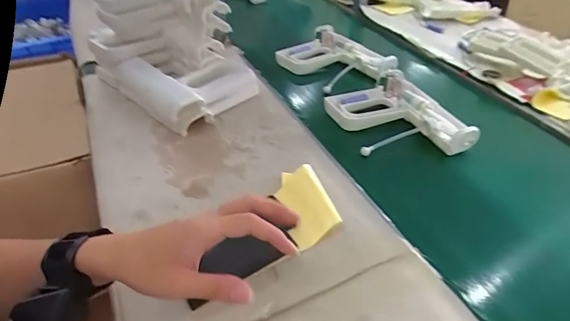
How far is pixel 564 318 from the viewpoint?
0.53 metres

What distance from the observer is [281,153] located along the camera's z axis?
0.59 metres

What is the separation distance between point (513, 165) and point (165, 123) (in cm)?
58.3

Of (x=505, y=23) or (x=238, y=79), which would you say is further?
(x=505, y=23)

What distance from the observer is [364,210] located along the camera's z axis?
512mm

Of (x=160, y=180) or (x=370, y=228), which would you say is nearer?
(x=370, y=228)

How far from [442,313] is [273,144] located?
1.104ft

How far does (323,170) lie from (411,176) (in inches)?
6.75

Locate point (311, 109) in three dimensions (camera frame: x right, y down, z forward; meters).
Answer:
(0.053, -0.099, 0.738)

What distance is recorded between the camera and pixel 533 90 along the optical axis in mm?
749

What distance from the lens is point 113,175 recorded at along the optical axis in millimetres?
562

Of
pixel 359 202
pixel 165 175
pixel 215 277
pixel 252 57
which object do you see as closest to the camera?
pixel 215 277

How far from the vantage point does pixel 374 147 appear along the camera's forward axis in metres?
0.62

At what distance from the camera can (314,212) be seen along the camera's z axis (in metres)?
0.47

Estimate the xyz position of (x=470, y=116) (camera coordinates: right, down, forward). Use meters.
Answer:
(0.379, -0.089, 0.765)

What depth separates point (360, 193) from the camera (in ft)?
1.76

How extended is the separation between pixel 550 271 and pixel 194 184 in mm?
544

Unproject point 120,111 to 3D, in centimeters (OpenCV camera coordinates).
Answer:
(-29.6, -8.8, 67.4)

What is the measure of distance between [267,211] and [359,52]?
2.060 feet

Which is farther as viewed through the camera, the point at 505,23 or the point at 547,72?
the point at 505,23

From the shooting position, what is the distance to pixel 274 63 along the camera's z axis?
0.88 metres

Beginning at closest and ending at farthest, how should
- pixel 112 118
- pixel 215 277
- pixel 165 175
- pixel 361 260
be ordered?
1. pixel 215 277
2. pixel 361 260
3. pixel 165 175
4. pixel 112 118

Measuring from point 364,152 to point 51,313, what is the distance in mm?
473
